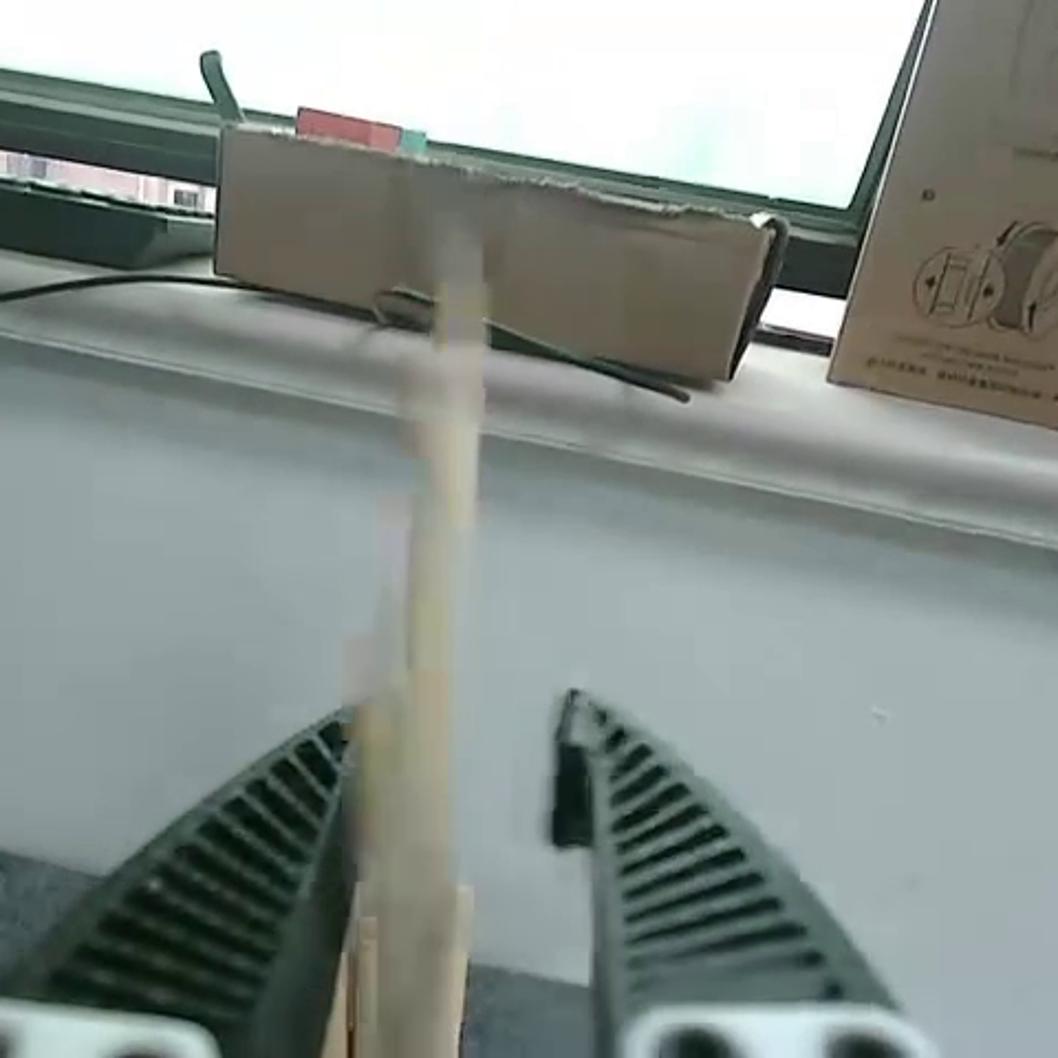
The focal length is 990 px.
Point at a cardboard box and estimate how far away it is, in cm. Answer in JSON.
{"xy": [646, 285], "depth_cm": 30.2}
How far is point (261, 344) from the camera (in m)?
0.332
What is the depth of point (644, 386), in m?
0.311
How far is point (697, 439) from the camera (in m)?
0.317
